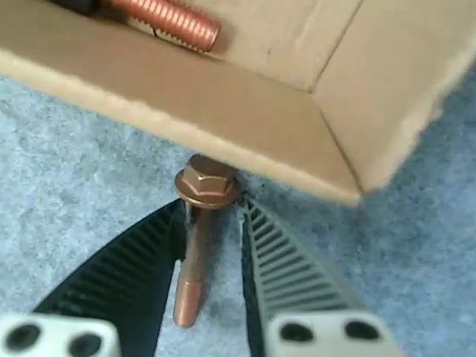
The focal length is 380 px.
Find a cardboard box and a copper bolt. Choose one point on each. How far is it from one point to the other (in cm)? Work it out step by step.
Cardboard box: at (345, 47), depth ≈ 10.1 cm
Copper bolt: at (144, 2), depth ≈ 9.7 cm
Difference in the image plane ≈ 5.3 cm
Depth difference = 10.1 − 9.7 = 0.4 cm
Distance = √(difference in the image plane² + depth difference²) = √(5.3² + 0.4²) = 5.3 cm
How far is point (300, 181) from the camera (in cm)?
6.8
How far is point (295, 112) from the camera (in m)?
0.094
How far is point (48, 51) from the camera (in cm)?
7.0
